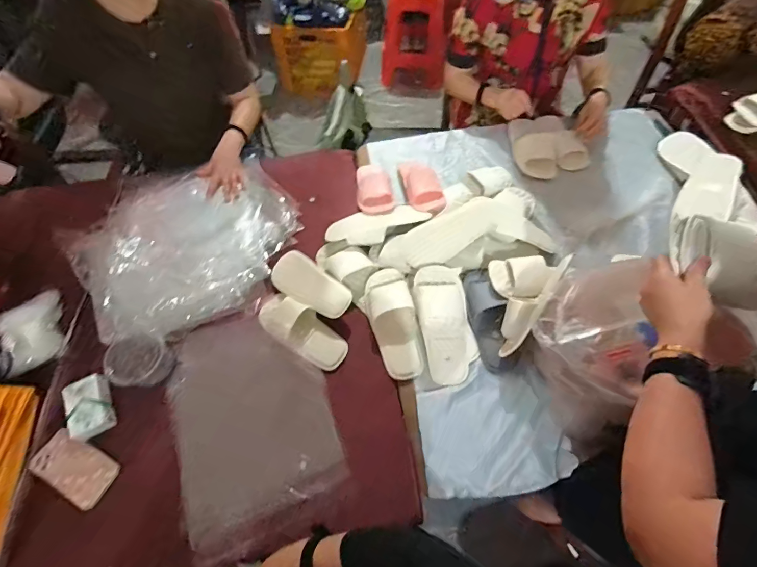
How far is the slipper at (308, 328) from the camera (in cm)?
79.2
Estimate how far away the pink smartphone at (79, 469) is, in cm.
69.7
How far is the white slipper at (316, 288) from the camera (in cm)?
85.2
